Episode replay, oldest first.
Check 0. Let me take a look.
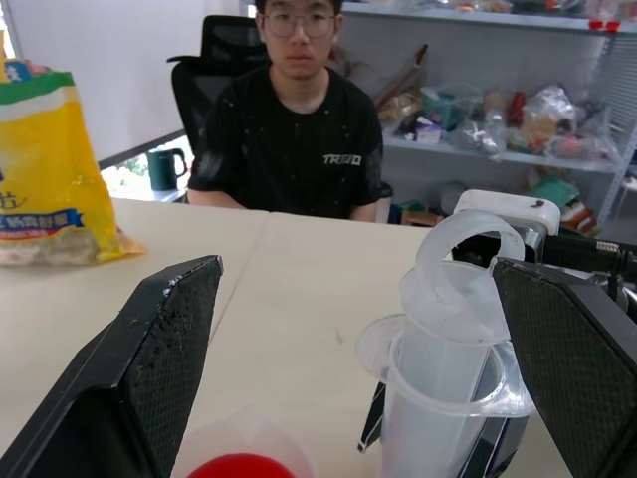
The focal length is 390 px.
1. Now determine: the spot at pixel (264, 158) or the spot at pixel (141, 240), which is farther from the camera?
the spot at pixel (264, 158)
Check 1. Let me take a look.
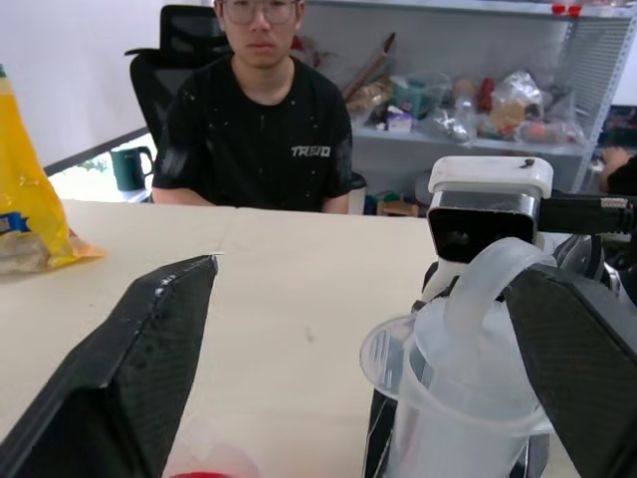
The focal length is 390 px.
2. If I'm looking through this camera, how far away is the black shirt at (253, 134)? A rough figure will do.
884 mm
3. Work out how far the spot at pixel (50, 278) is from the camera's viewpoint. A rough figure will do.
481 mm
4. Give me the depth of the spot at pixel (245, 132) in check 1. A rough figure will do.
881 mm
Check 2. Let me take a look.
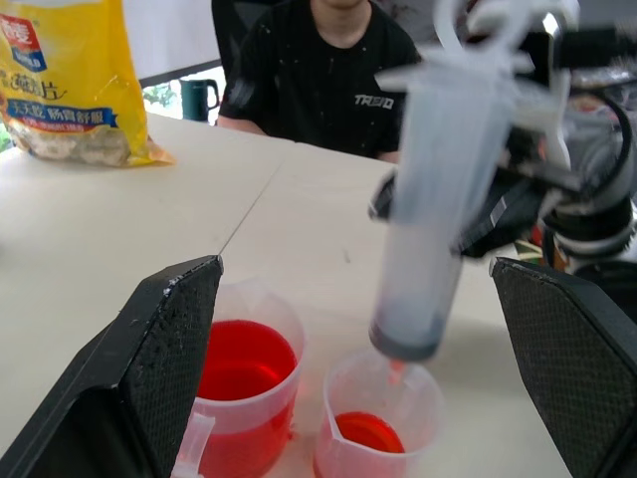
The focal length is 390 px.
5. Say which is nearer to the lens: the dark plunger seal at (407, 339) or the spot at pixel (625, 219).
the dark plunger seal at (407, 339)
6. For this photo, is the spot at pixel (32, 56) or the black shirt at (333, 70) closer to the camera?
the spot at pixel (32, 56)
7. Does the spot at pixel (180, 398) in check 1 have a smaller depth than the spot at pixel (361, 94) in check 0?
yes
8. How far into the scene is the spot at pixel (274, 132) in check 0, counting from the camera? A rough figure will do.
907 mm
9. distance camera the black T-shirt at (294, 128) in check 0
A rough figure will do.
906 mm
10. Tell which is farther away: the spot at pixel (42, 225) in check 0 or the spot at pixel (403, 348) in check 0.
the spot at pixel (42, 225) in check 0
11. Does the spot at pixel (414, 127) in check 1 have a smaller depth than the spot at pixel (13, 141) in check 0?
no
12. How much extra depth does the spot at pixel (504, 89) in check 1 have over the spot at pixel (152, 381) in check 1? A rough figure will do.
1389 mm
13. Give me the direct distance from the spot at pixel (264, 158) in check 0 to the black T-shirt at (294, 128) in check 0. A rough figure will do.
99 mm
